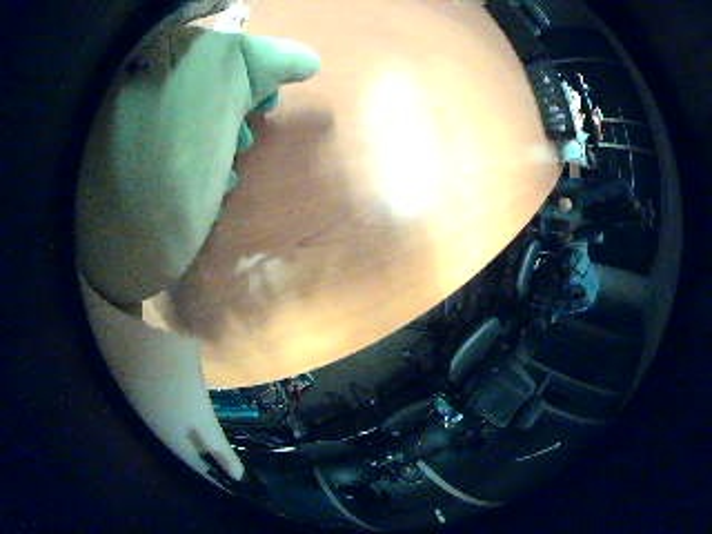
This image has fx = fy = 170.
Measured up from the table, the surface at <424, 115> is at 0 mm.
